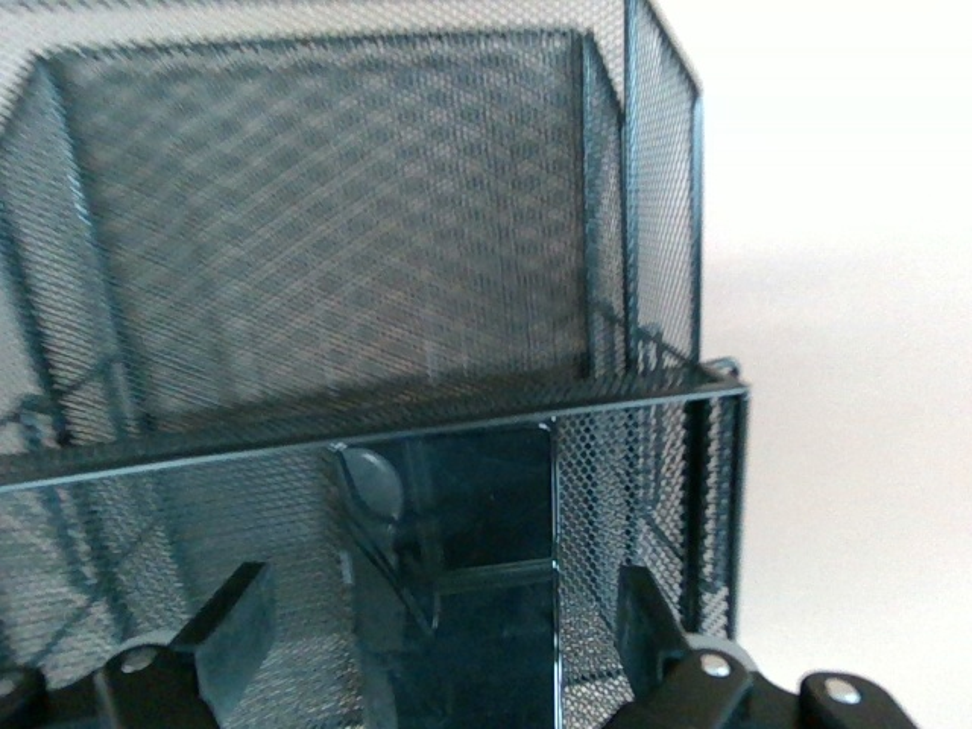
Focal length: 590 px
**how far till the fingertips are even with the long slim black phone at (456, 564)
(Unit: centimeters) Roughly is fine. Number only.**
3

